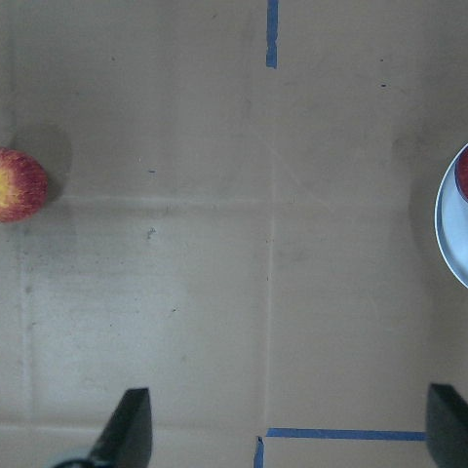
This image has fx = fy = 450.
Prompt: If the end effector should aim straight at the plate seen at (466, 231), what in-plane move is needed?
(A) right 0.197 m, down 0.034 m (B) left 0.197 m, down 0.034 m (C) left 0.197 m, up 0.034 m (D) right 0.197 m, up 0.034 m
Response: D

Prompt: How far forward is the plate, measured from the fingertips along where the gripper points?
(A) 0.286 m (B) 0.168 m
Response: A

